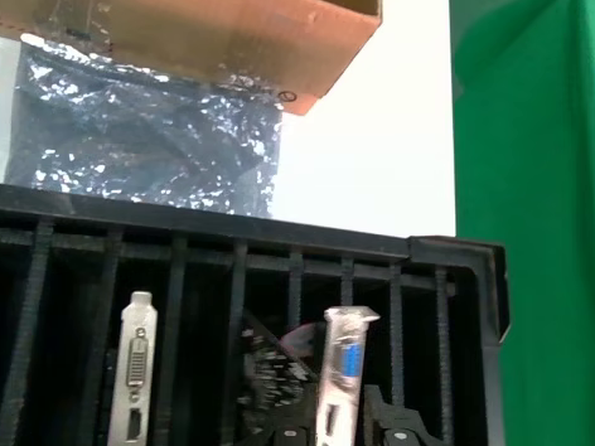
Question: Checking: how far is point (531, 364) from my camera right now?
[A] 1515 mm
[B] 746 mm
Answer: [B] 746 mm

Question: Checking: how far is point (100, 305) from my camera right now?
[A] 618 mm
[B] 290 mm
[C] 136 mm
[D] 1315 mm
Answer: [B] 290 mm

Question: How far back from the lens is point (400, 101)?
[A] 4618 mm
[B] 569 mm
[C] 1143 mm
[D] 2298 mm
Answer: [B] 569 mm

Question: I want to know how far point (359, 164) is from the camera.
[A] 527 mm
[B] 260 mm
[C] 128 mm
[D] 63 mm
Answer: [A] 527 mm

